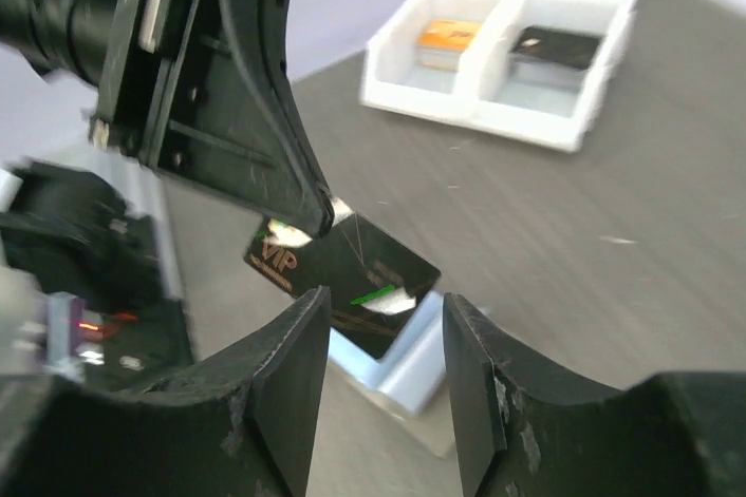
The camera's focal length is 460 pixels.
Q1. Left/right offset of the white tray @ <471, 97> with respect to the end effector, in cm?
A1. Roughly 8.3 cm to the right for the white tray @ <471, 97>.

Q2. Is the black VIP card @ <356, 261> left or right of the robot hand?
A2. Going by the photo, left.

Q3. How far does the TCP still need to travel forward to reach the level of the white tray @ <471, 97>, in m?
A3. About 0.329 m along the axis.

